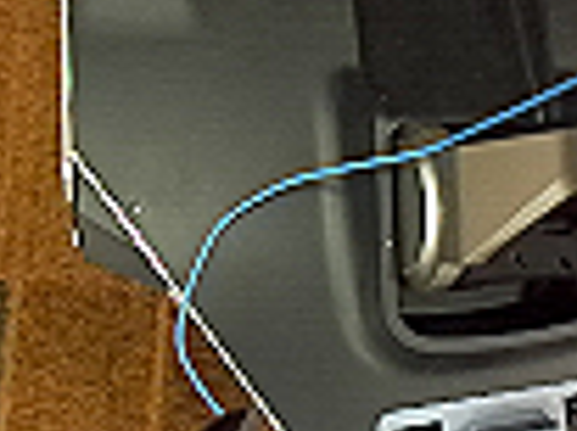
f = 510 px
Question: What's the camera depth reading for the spot at (42, 366)? [cm]
Answer: 66.6 cm

Question: what is distance of the spot at (232, 25) to the camera
[cm]
Answer: 40.5 cm

Question: How far do you reckon the spot at (221, 187) is from the spot at (232, 25)? [cm]
Answer: 13.1 cm

